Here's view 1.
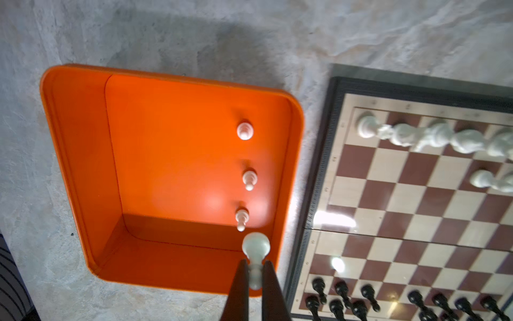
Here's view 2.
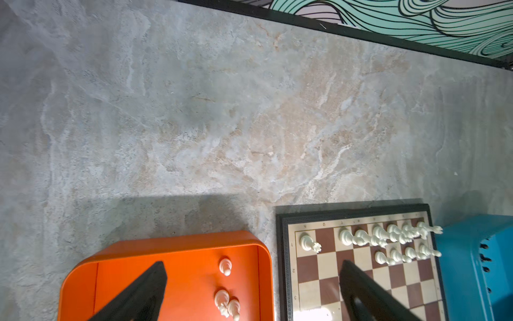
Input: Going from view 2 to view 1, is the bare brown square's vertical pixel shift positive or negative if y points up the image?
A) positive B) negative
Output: A)
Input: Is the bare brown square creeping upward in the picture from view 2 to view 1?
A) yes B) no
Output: A)
